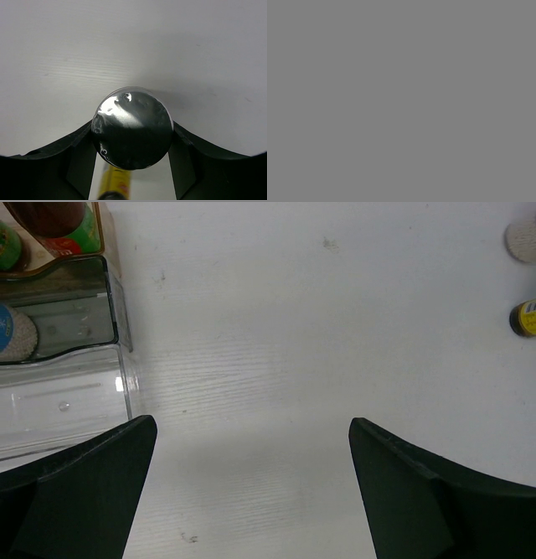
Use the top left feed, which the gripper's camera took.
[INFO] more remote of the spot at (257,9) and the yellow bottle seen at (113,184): The spot at (257,9).
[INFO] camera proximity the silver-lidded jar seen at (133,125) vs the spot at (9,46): The silver-lidded jar seen at (133,125).
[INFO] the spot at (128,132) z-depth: 11cm.
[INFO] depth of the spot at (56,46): 26cm.
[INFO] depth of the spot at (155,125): 11cm.
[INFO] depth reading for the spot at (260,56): 26cm.
